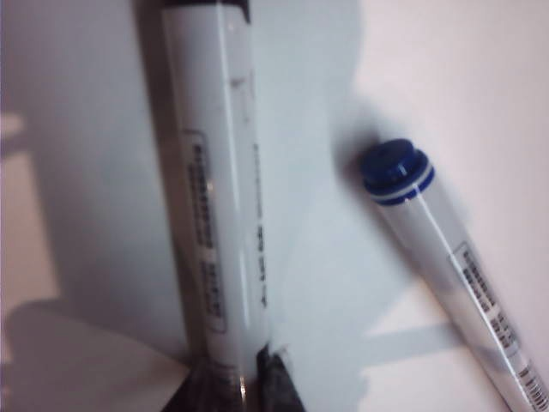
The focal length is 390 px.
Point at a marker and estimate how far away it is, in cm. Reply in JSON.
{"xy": [207, 32], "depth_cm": 6.5}
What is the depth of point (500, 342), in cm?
10.4
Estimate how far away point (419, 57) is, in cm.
9.2
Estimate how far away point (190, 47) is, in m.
0.066
